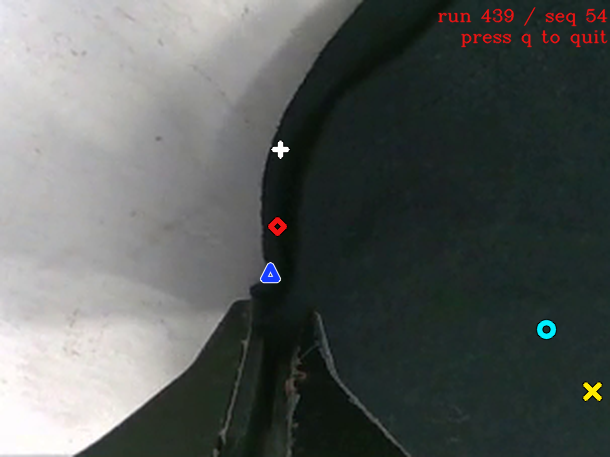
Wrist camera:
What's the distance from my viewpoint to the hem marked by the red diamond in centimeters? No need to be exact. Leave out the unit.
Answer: 14
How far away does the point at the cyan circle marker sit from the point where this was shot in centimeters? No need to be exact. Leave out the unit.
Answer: 18
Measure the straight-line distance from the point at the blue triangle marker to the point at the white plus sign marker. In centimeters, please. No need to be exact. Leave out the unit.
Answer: 3
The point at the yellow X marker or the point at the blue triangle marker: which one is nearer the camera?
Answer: point at the blue triangle marker
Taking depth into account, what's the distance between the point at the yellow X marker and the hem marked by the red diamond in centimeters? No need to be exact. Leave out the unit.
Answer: 10
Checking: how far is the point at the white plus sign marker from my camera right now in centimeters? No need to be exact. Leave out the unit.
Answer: 14
